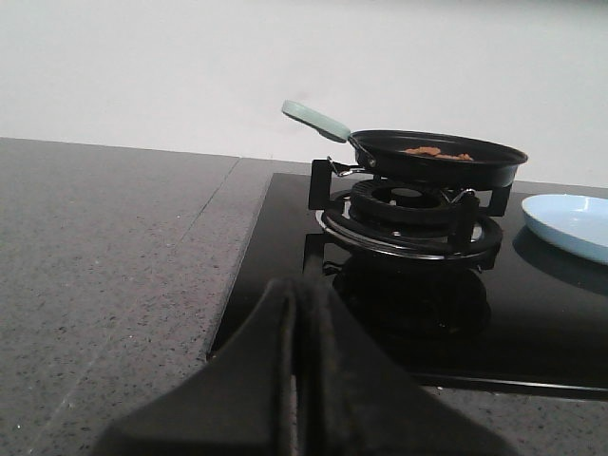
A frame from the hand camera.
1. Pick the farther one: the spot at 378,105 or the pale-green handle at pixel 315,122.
spot at 378,105
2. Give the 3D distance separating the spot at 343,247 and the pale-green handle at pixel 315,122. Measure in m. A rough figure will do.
0.11
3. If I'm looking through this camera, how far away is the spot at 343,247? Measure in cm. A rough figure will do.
41
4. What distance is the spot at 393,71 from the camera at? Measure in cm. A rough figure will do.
69
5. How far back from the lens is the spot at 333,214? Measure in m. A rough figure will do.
0.45
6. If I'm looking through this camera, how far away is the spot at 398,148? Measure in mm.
523
